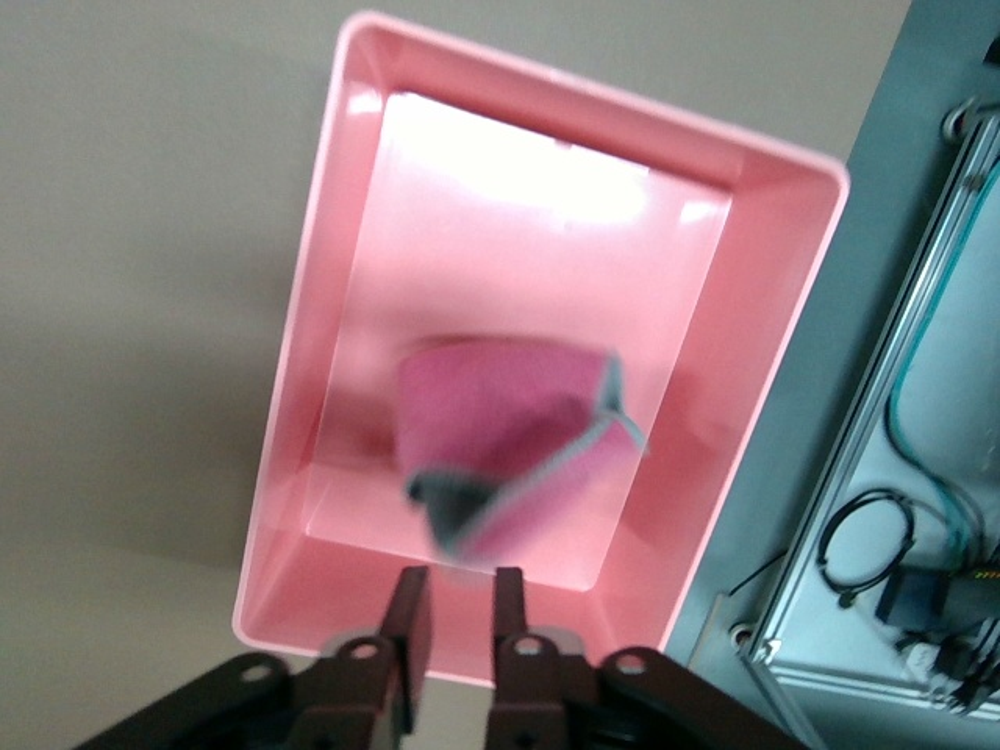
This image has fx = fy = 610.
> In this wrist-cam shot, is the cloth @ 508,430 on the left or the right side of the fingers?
right
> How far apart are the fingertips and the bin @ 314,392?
approx. 9.0 inches
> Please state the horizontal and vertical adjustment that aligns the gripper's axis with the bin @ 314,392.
3.9 inches left / 1.1 inches up
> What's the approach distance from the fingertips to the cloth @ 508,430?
approx. 7.2 inches
